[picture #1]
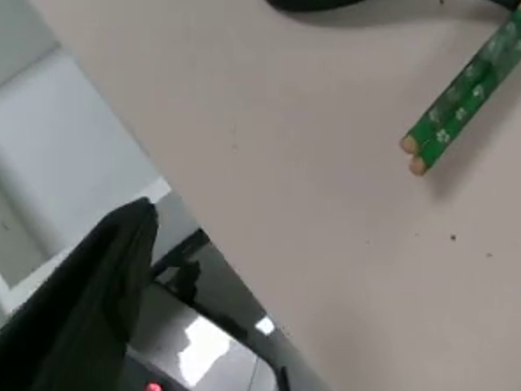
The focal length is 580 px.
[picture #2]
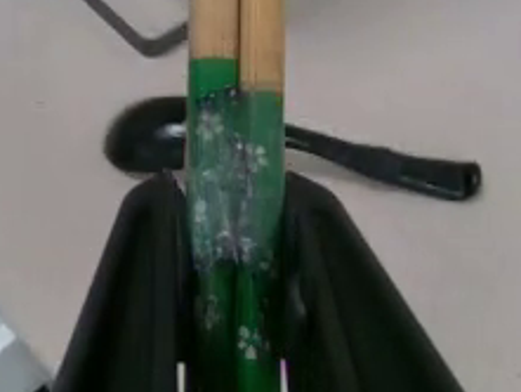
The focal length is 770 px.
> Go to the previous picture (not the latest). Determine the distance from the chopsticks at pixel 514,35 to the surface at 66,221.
Looks like 596 millimeters.
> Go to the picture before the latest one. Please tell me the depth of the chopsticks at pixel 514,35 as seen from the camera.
Maybe 214 millimeters.
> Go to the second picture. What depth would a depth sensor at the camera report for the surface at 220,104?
I'd estimate 108 millimeters.
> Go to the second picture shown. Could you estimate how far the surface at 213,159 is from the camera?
The camera is 108 millimeters from the surface at 213,159.
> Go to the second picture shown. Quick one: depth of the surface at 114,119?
Approximately 348 millimeters.
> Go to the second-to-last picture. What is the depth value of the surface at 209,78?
257 millimeters.
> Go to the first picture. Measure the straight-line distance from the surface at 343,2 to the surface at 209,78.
The distance is about 66 millimeters.
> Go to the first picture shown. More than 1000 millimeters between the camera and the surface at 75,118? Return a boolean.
false
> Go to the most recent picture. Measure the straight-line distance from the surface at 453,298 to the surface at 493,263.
Roughly 27 millimeters in a straight line.
